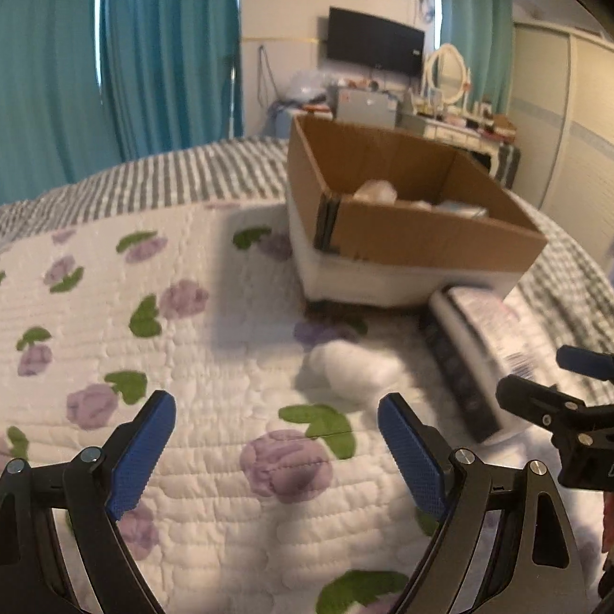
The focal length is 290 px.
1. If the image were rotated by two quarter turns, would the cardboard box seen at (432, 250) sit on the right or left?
left
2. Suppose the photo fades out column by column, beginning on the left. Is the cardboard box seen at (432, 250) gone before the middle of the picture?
no
